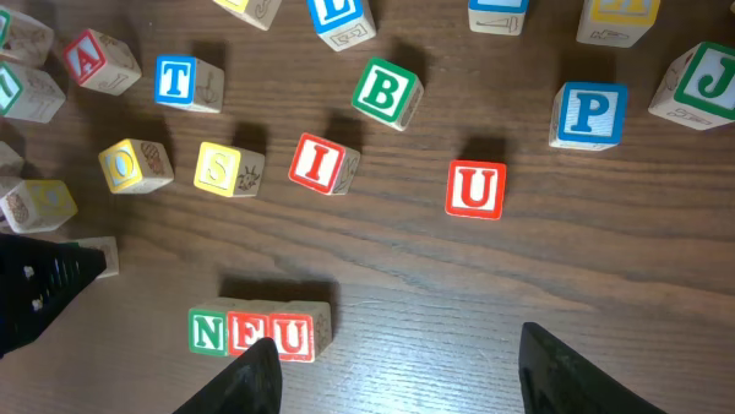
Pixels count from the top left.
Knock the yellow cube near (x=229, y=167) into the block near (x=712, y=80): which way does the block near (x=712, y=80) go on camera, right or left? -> Right.
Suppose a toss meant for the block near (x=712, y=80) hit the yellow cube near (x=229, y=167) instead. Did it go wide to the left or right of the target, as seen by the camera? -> Left.
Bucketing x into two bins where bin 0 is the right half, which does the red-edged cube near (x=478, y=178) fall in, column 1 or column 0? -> Column 0.
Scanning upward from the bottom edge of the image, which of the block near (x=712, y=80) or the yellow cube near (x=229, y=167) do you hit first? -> The yellow cube.
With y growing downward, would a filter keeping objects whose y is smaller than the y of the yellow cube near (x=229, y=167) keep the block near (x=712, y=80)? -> Yes.
